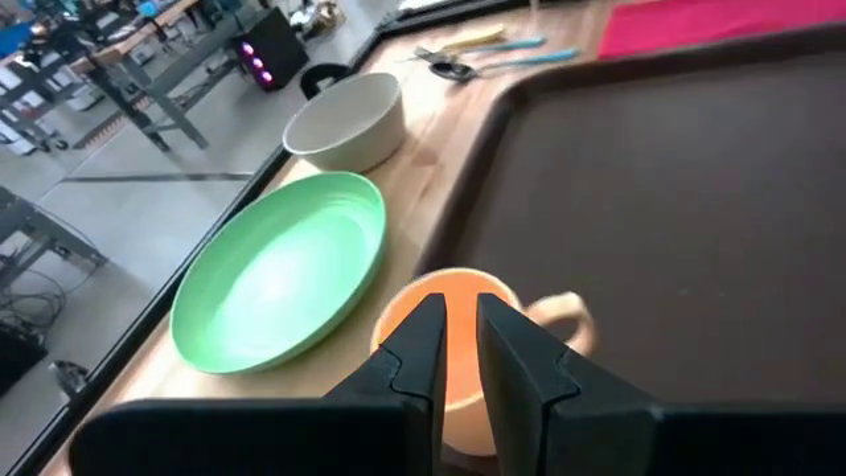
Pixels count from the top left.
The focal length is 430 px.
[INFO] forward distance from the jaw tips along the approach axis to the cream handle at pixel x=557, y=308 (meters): 0.120
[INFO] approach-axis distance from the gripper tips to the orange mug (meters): 0.139
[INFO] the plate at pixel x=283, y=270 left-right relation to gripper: left
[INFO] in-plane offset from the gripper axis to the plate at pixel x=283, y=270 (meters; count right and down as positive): -0.173, +0.141
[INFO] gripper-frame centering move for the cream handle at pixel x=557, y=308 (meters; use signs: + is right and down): +0.064, +0.064
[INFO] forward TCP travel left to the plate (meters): 0.348
